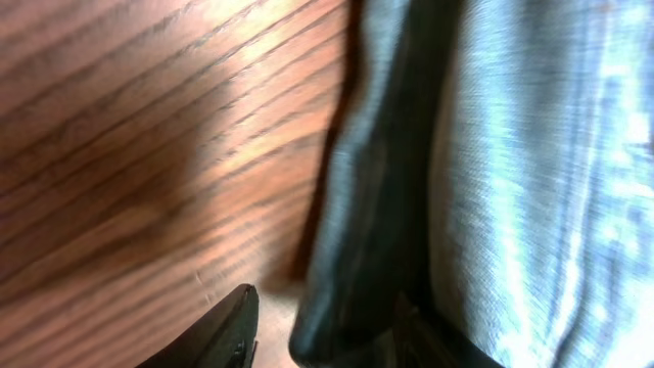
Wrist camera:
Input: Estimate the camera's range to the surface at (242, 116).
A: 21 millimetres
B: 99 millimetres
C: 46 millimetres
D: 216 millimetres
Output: B
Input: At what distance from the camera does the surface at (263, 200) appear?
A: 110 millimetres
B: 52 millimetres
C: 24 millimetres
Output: A
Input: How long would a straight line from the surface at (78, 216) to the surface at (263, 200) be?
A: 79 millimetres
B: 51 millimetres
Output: B
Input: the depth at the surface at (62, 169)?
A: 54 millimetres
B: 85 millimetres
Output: B
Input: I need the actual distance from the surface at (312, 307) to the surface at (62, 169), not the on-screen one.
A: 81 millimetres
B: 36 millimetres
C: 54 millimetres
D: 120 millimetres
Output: A
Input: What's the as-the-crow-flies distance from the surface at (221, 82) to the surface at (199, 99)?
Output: 8 millimetres
